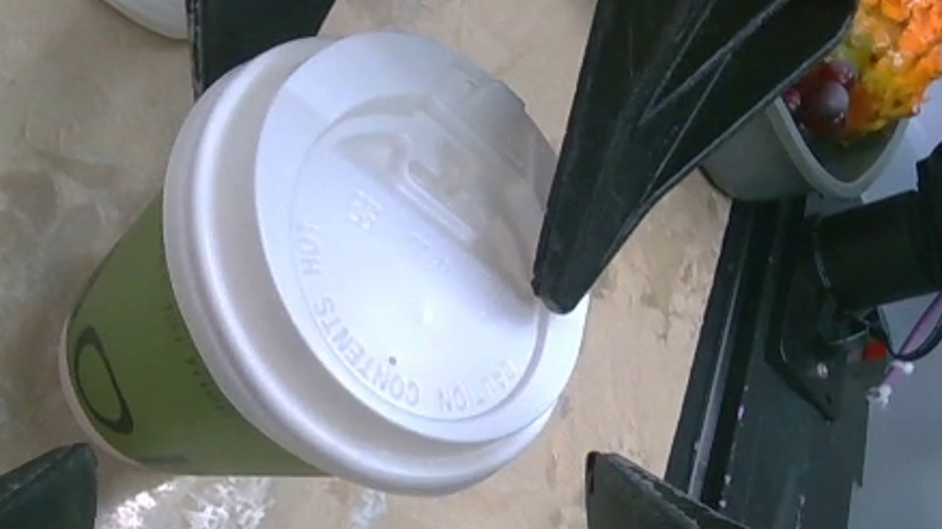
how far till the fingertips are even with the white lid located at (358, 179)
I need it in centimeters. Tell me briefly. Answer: Roughly 3.4 cm ahead of the tips.
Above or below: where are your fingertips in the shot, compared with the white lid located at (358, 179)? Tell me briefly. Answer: In the shot, the fingertips are below the white lid located at (358, 179).
